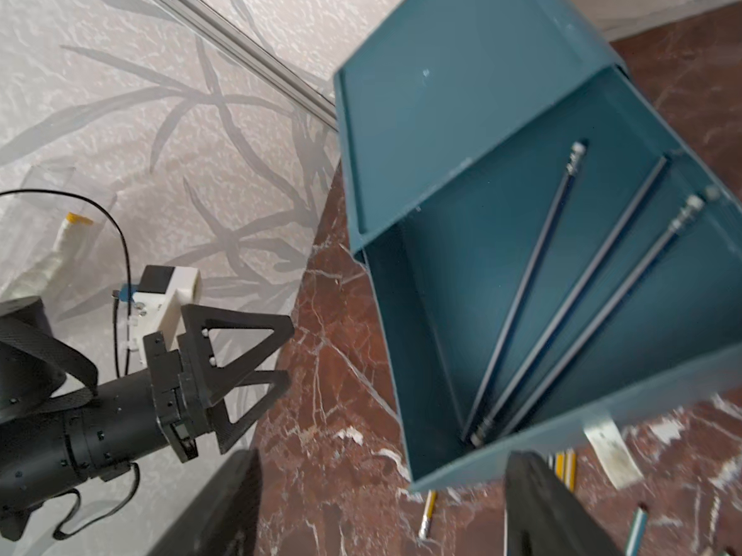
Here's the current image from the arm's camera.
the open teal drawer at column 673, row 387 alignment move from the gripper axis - 11.3 cm right, 3.9 cm down
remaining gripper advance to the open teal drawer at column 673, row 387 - 5.9 cm
